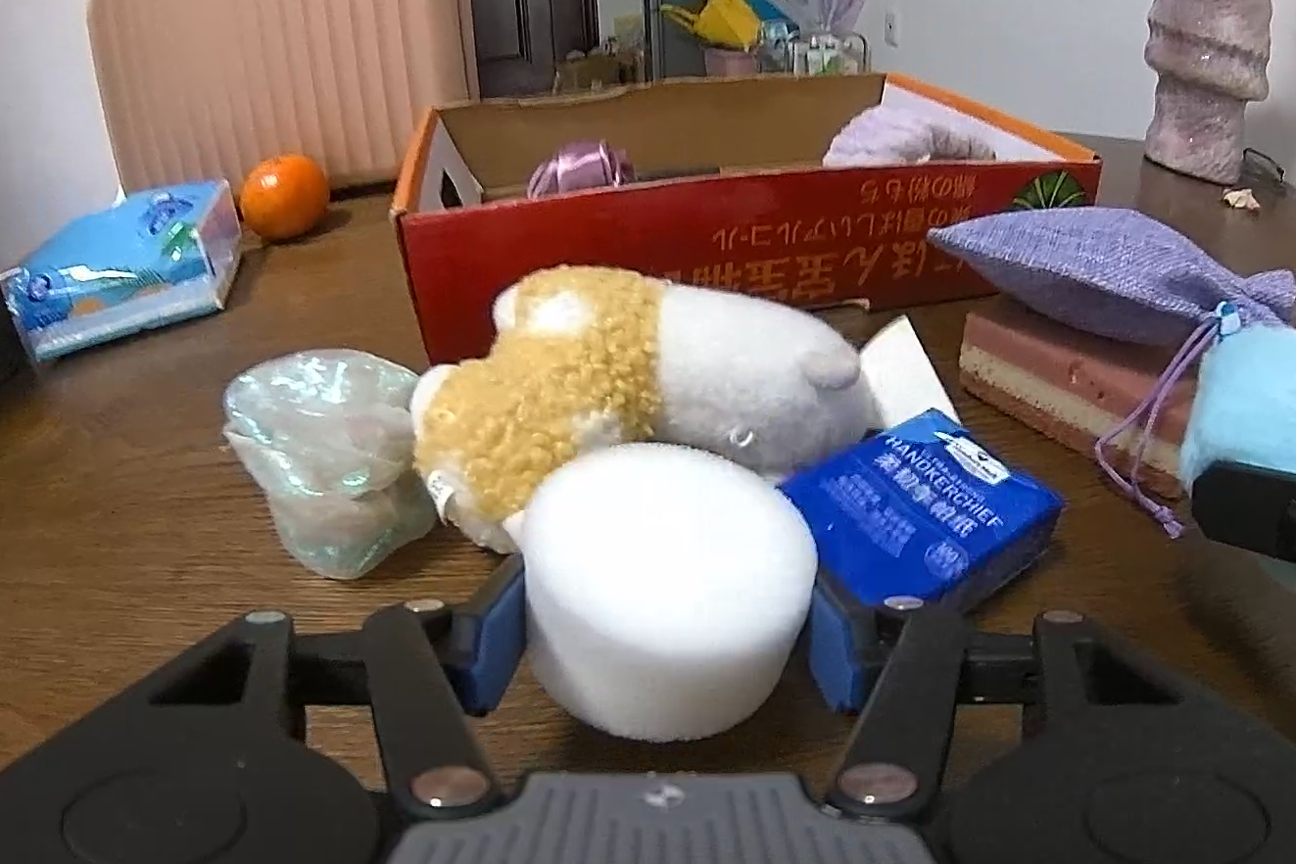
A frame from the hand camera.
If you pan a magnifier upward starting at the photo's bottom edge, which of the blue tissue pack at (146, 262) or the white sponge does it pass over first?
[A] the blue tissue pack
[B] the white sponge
B

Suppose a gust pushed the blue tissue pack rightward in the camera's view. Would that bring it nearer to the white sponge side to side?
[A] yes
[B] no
A

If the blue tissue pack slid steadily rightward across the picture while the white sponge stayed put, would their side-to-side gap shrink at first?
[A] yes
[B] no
A

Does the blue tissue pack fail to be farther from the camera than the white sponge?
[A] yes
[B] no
B

